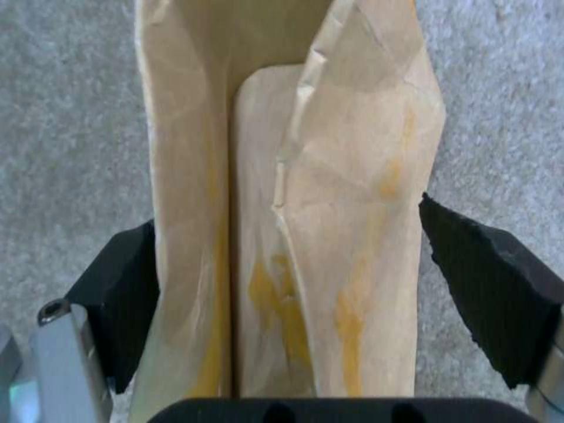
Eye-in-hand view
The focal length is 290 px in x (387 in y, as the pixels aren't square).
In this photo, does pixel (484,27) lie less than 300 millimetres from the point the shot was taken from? Yes
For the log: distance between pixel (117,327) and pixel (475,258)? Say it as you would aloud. One hundred seven millimetres
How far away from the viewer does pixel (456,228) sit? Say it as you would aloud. Ninety-eight millimetres
